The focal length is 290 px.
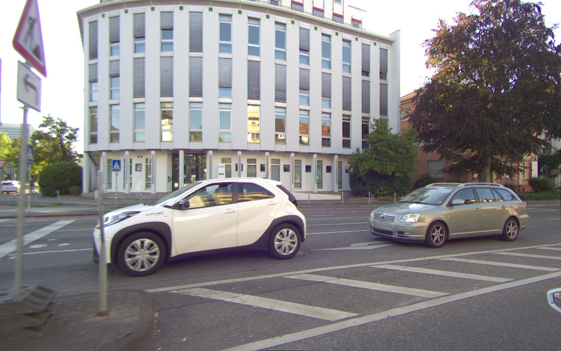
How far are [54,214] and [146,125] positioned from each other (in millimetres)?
12871

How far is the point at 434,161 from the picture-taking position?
3219cm

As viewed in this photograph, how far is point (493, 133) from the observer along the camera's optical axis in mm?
22654

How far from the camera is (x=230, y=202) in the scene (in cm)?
506

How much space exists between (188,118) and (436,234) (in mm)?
21567

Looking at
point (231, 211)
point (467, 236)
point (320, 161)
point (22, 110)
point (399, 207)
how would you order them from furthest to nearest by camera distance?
1. point (320, 161)
2. point (467, 236)
3. point (399, 207)
4. point (231, 211)
5. point (22, 110)

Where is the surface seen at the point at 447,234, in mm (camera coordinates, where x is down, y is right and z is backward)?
(1299, 3920, -6828)

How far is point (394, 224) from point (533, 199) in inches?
1061

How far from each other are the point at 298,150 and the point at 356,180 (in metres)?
5.97

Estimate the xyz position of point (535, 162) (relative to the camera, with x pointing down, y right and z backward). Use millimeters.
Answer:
(-2088, 36286, -41353)

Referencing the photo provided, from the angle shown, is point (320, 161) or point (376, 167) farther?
point (320, 161)

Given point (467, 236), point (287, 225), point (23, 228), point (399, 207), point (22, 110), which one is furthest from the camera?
point (23, 228)

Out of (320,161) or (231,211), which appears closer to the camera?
(231,211)

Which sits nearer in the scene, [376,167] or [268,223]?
[268,223]

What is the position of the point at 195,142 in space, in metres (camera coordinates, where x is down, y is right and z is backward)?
(-2.79, -7.22, -23.93)

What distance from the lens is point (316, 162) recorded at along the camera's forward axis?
1139 inches

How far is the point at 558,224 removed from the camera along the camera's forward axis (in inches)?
411

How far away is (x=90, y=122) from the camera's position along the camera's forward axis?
26.3m

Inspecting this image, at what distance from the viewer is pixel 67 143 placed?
148ft

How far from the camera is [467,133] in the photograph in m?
23.0

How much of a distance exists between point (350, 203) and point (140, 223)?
18.4 meters

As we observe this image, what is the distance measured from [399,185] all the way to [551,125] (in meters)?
12.1

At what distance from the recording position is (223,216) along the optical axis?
491cm
